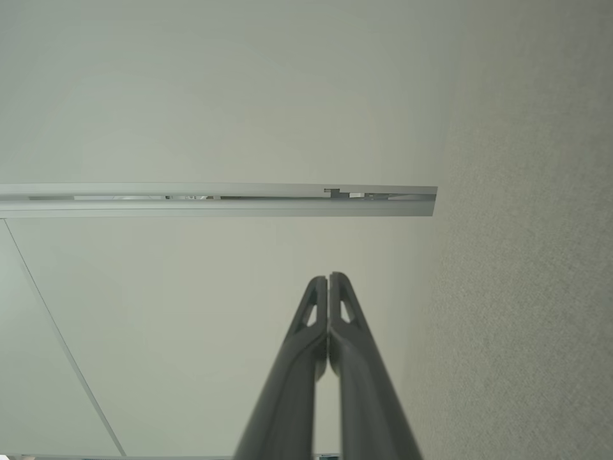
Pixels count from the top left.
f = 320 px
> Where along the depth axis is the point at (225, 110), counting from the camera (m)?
0.636 metres
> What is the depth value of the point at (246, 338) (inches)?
33.0 inches
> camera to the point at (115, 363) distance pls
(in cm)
87.7 centimetres
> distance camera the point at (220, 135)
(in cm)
65.5 centimetres
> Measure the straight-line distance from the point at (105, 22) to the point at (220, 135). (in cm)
25.9 centimetres
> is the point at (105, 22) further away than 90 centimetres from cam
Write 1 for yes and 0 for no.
0
